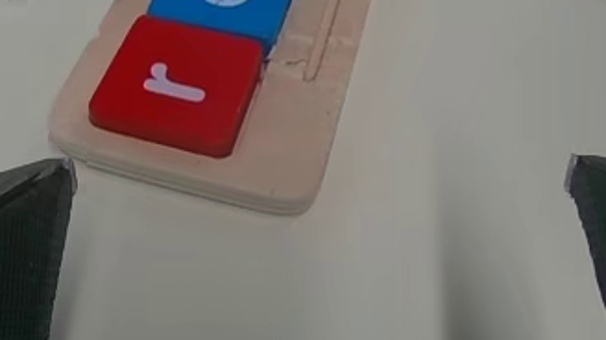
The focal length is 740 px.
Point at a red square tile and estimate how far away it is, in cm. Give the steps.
Position in the image: (176, 85)
Edge pixels: (109, 66), (248, 102)
Size in the image = √((248 − 109)² + (102 − 66)²) = 144 px
Physical size ≈ 3.2 cm
Depth = focal length × physical size / size in the image = 740 × 3.2 / 144 = 16.4 cm
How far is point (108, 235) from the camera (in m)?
0.152
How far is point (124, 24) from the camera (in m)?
0.179
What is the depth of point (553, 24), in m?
0.197
